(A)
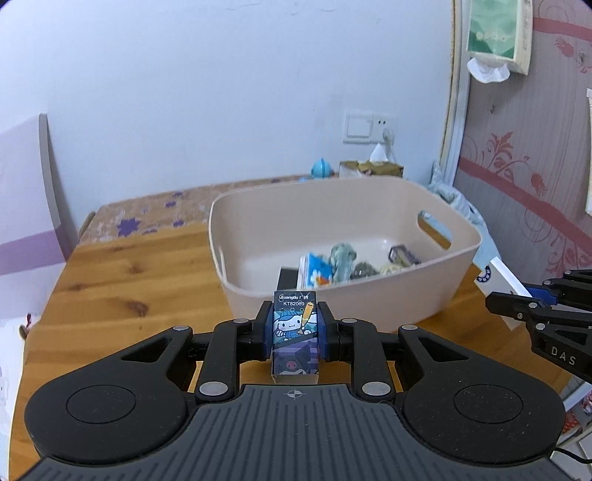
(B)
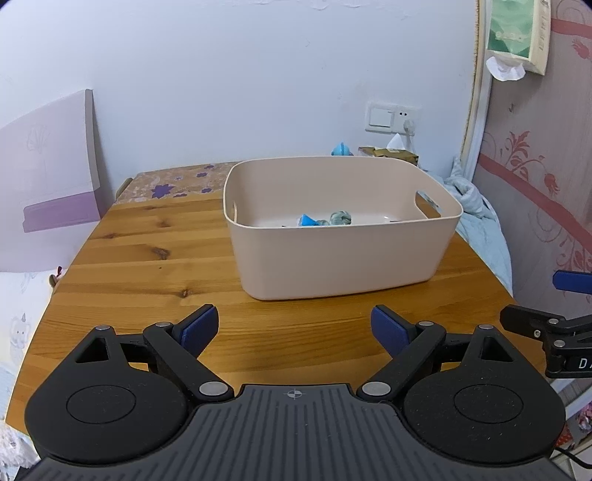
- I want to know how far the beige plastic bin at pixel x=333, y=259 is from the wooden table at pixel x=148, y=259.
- 29.8 cm
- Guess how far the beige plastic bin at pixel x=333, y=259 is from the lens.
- 28.9 cm
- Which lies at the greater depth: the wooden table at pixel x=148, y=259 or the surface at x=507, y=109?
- the surface at x=507, y=109
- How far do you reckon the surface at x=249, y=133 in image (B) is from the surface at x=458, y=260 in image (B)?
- 60.0 cm
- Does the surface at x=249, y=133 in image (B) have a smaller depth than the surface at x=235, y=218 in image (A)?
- no
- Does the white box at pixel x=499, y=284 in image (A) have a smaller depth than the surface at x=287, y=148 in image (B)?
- yes
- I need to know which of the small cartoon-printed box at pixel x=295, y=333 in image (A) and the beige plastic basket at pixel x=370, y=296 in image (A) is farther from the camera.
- the beige plastic basket
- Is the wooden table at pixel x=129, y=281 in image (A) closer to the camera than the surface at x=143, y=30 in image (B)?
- yes
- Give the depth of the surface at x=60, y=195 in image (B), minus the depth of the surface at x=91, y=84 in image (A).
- 15.3 cm
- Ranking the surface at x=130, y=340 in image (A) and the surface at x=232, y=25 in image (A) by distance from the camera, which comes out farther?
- the surface at x=232, y=25 in image (A)
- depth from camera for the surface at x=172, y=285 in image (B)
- 35.6 cm
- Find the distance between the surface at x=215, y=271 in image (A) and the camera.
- 40.1 cm
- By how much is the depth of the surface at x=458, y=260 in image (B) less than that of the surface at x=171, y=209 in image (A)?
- 16.2 cm
